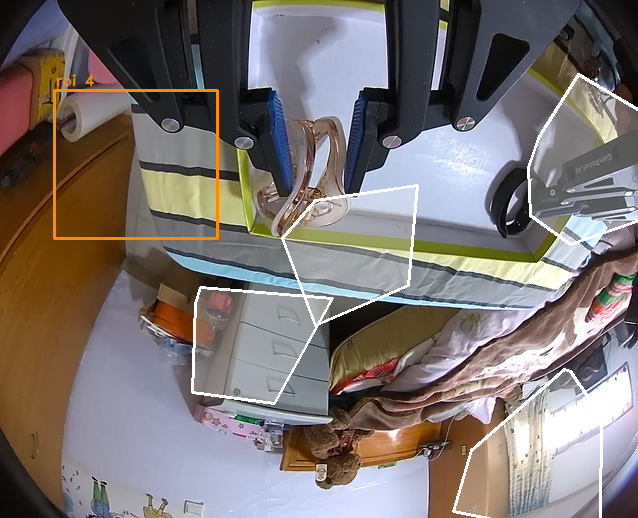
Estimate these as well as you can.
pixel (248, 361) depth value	72.5 cm
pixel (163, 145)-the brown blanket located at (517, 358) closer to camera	pixel (163, 145)
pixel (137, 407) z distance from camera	68.0 cm
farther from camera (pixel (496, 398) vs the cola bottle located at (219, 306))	pixel (496, 398)
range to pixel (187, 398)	85.5 cm
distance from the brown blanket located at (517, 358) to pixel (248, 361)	102.0 cm
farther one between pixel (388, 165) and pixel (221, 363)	pixel (221, 363)
